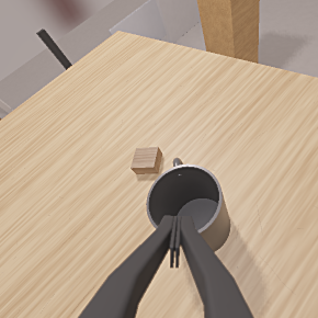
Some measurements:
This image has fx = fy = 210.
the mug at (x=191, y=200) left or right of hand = right
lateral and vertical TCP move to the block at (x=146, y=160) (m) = 0.066 left, then 0.004 up
